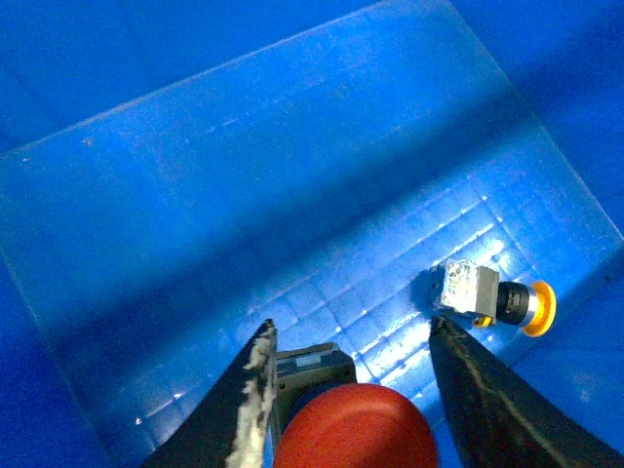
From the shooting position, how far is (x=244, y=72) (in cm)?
28.7

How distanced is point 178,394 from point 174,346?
28 millimetres

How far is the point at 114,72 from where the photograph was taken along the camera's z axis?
0.24 meters

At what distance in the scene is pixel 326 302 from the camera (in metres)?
0.26

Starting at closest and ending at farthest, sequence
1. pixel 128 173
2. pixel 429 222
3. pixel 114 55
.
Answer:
pixel 114 55
pixel 128 173
pixel 429 222

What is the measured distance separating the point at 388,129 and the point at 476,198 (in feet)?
0.29

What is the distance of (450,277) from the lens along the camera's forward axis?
0.25 m

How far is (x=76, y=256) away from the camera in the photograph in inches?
9.40

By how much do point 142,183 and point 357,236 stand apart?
0.485ft

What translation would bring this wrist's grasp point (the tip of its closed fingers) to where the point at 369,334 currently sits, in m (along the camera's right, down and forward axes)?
(0.023, 0.039, 0.162)

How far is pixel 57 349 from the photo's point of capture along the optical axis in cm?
22.6

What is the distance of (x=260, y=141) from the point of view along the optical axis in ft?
0.92

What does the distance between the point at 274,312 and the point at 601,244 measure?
0.897 ft

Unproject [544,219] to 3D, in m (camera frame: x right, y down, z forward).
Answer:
(0.181, -0.019, 0.317)

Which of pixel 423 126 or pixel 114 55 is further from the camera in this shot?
pixel 423 126

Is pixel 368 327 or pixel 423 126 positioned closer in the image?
pixel 368 327

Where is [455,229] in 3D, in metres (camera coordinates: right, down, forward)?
(0.102, -0.010, 0.297)

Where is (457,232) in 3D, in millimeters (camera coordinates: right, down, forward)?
(104, -8, 297)

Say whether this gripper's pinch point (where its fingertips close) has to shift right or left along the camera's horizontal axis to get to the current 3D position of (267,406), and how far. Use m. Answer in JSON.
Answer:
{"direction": "left", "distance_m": 0.020}

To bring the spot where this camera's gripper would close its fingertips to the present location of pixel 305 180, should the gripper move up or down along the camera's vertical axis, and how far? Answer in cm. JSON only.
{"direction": "up", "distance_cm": 6.7}

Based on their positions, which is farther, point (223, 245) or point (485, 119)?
point (485, 119)

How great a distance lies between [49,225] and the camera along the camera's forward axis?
239 millimetres

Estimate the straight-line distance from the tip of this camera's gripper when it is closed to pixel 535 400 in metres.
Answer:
0.04

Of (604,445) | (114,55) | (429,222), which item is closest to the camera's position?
(604,445)

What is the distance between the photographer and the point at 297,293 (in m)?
0.26

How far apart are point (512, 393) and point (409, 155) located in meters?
0.25

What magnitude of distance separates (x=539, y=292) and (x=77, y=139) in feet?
1.05
